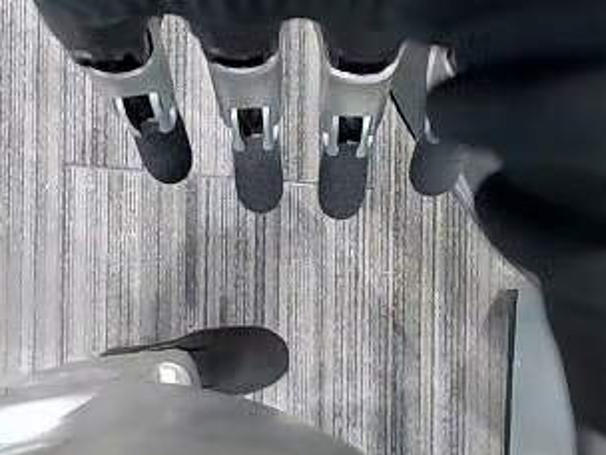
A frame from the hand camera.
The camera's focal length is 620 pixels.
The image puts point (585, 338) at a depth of 67 millimetres.
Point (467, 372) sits 622 millimetres from the camera.
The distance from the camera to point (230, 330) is 557 millimetres.
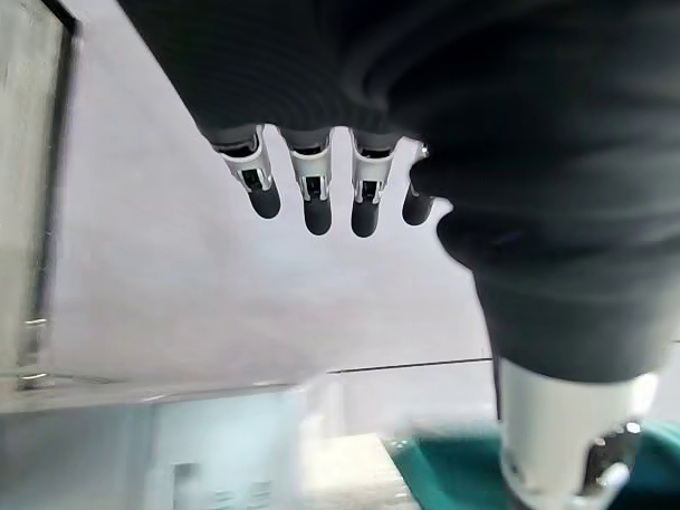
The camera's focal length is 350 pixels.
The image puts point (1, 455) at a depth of 298 millimetres.
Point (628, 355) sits 62 millimetres from the camera.
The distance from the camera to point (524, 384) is 76 millimetres.
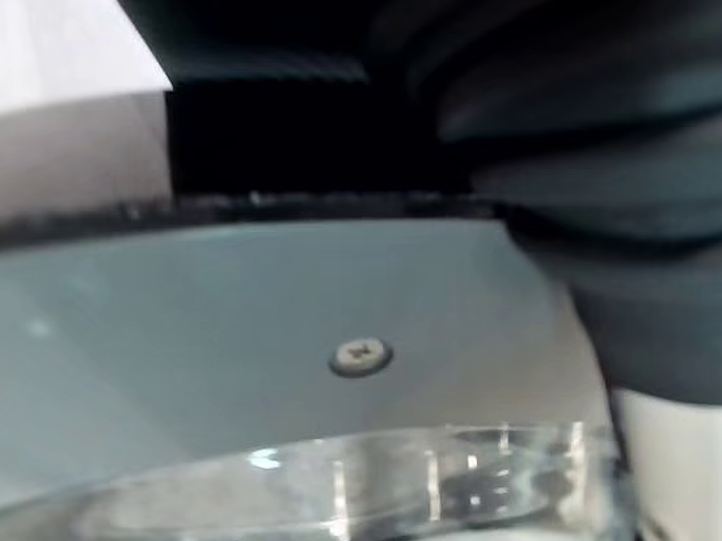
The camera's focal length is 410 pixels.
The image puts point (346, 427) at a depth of 90 millimetres.
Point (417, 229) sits 69 millimetres from the camera.
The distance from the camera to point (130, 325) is 70 millimetres.
